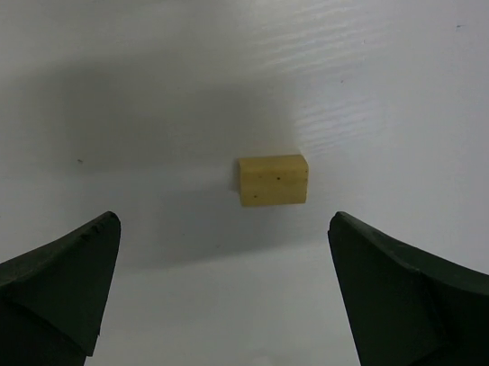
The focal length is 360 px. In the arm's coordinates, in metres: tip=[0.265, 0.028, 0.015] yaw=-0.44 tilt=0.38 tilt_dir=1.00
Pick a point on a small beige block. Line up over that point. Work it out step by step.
Small beige block: at (275, 180)
Going straight down, the gripper lands at: (221, 184)
Error right in the image ≈ 0.025 m
Error up in the image ≈ 0.007 m
Image right, in the arm's axes = (cos(yaw), sin(yaw)) = (cos(-0.44), sin(-0.44)) = (0.905, -0.426)
Image up, in the arm's axes = (-sin(yaw), cos(yaw)) = (0.426, 0.905)
Move = error right × image right + error up × image up = 0.025 × (0.905, -0.426) + 0.007 × (0.426, 0.905) = (0.026, -0.004) m
Goal = tip + move = (0.265, 0.028) + (0.026, -0.004) = (0.291, 0.024) m
Distance to move = √(0.026² + (-0.004)²) = 0.026 m
Lined up already (within 0.02 m)? 0.026 ≥ 0.02, so no
